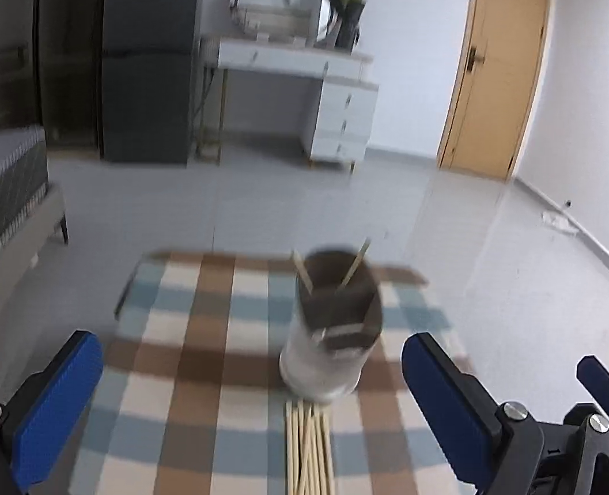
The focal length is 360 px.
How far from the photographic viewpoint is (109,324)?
0.869 meters

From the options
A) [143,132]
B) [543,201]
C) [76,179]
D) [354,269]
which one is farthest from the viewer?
[543,201]

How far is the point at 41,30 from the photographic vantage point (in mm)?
1235

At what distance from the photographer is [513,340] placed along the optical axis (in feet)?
3.779

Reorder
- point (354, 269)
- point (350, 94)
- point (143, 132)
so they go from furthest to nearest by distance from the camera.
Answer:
1. point (350, 94)
2. point (143, 132)
3. point (354, 269)

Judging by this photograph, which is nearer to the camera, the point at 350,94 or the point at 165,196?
the point at 165,196

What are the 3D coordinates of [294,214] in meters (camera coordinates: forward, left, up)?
(1.604, 0.046, 0.148)

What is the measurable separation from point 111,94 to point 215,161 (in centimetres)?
71.4

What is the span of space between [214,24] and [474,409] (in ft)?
7.645

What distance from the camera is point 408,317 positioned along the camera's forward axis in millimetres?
628

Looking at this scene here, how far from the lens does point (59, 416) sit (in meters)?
0.068

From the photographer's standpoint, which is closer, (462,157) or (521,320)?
(521,320)

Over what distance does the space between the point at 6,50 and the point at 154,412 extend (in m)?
2.124

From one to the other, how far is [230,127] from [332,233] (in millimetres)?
1226

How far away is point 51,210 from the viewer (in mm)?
928

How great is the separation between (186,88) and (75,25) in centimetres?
74.4

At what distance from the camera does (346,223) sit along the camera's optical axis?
1.637 meters

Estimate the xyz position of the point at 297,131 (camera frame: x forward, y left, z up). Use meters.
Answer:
(2.381, 0.038, 0.806)

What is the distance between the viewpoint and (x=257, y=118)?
2.278m

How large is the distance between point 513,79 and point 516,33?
16.00 inches

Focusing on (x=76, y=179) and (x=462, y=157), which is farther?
(x=462, y=157)

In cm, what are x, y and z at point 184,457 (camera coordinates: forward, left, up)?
(34.1, 12.9, -24.4)

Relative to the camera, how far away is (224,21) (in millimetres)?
1835
